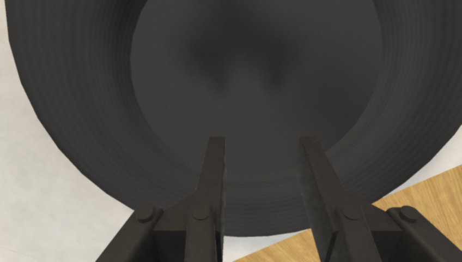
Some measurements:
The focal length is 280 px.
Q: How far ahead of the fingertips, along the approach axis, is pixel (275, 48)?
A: Close to 3.9 centimetres.
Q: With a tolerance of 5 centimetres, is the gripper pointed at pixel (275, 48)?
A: yes
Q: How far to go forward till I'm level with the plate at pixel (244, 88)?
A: Estimated 3.8 centimetres.
